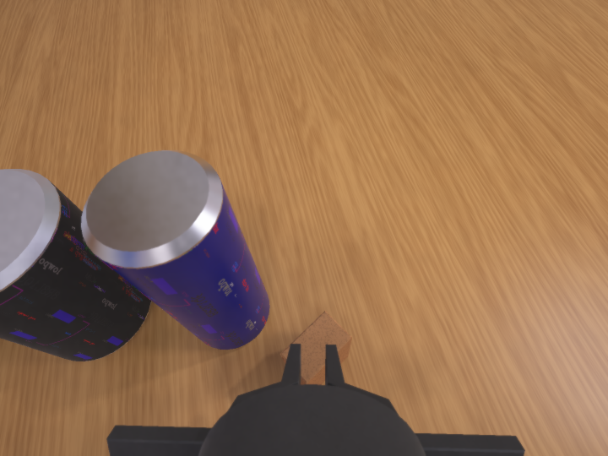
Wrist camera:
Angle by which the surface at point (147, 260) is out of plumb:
45 degrees
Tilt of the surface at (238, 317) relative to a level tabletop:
90 degrees
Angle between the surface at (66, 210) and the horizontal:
90 degrees
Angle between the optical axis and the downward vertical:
31 degrees
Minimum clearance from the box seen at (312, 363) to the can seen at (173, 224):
0.029 metres
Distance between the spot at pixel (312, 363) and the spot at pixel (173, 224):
0.100 metres
